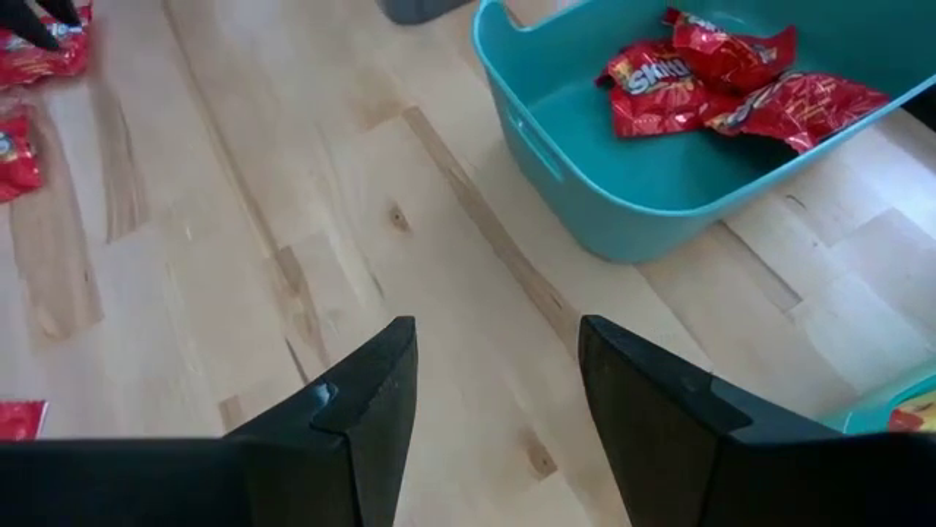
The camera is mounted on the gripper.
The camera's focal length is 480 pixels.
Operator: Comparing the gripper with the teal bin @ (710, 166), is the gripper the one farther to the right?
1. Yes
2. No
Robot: 2
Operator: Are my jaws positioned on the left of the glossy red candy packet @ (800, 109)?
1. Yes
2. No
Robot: 1
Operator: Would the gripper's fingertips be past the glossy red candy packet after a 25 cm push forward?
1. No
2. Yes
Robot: 2
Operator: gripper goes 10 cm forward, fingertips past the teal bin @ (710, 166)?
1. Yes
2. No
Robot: 2
